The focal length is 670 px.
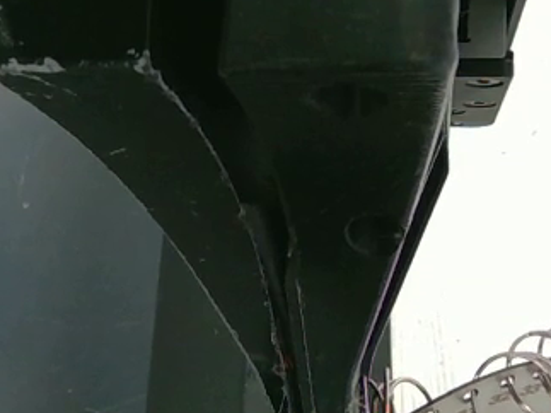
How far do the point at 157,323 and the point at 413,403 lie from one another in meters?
0.171

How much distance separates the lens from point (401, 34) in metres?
0.060

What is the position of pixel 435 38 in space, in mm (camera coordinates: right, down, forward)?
(14, -15, 60)

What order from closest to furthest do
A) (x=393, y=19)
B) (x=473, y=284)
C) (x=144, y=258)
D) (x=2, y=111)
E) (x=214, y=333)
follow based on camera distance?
(x=393, y=19) → (x=473, y=284) → (x=214, y=333) → (x=144, y=258) → (x=2, y=111)

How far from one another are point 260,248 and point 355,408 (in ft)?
0.153

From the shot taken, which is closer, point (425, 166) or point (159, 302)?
point (425, 166)

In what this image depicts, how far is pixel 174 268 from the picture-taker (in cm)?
45.0

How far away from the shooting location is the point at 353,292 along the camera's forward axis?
0.101 m

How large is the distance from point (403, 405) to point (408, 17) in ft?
1.121

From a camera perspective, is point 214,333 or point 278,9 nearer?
point 278,9

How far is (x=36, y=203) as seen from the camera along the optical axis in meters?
0.524

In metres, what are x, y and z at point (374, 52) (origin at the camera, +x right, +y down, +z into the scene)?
(0.009, -0.014, 0.061)

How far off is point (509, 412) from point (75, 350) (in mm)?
285

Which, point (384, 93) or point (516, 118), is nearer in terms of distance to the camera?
point (384, 93)

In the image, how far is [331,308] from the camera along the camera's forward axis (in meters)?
0.104

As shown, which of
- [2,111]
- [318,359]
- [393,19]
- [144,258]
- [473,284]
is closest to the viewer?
[393,19]

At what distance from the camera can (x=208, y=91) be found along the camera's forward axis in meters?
0.076

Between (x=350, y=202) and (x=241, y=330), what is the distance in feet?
0.130

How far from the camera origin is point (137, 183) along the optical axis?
0.090 m

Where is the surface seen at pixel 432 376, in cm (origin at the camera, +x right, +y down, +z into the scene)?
(8.5, 9.2, 36.8)

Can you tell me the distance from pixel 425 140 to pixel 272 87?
0.019 meters

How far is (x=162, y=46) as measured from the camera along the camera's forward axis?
68mm

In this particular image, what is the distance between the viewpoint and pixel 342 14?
6.0 cm
